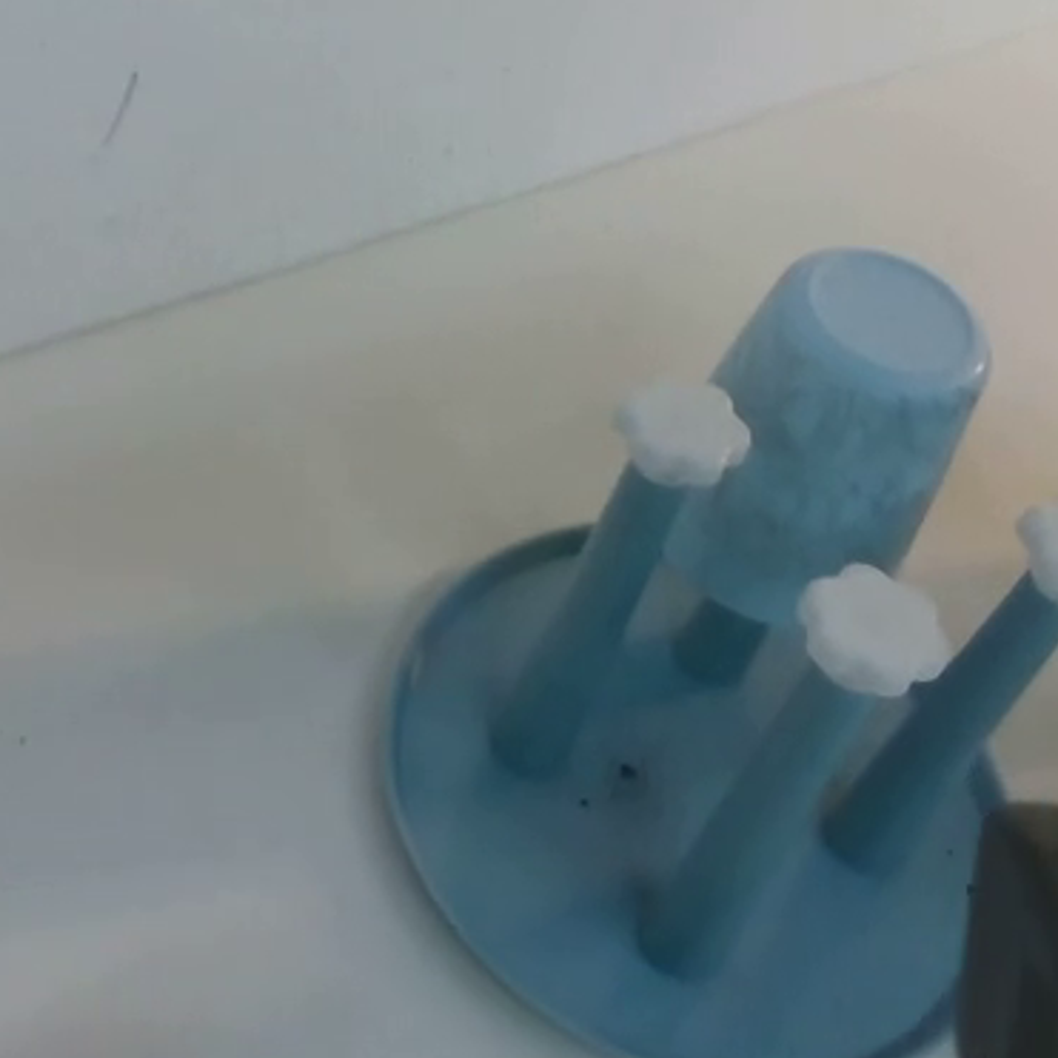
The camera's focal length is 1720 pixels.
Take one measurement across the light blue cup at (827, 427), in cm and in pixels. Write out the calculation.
Physical span ≈ 14.2 cm
Edge pixels: (712, 678), (904, 261)
Apparent span = √((904 - 712)² + (678 - 261)²) = 459 px
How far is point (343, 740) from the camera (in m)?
0.513
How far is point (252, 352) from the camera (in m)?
0.624
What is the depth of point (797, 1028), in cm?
46.5
